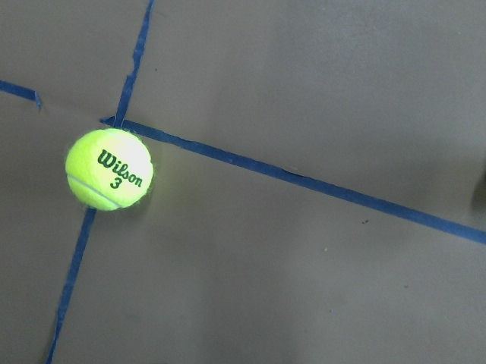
With the gripper opened to 0.08 metres, will the ball fit between the fingers?
[1] No [2] Yes

[2] Yes

Quick one: depth of the ball?
[1] 0.27 metres [2] 0.45 metres

[1] 0.27 metres

